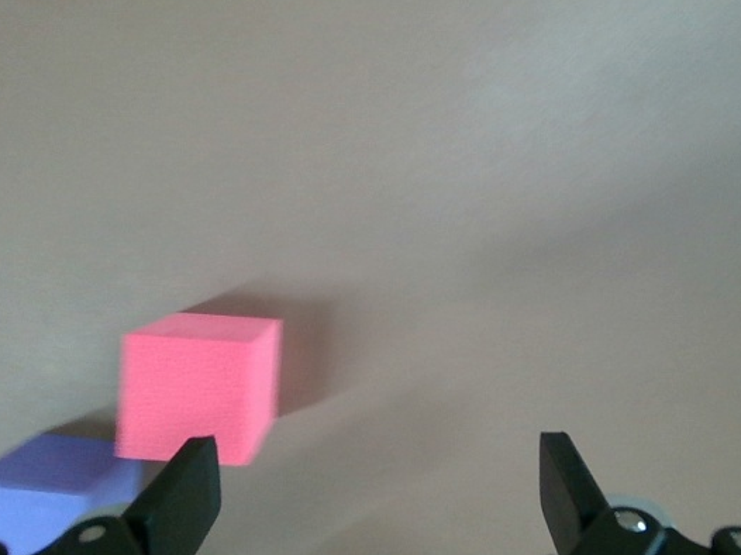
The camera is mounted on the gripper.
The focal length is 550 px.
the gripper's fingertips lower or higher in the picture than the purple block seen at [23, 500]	higher
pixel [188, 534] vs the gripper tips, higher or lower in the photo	lower
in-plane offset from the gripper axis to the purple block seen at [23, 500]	left: 173 mm, down: 70 mm
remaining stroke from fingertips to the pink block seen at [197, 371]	91 mm
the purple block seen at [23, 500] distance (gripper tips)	205 mm
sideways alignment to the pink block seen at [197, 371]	left: 91 mm
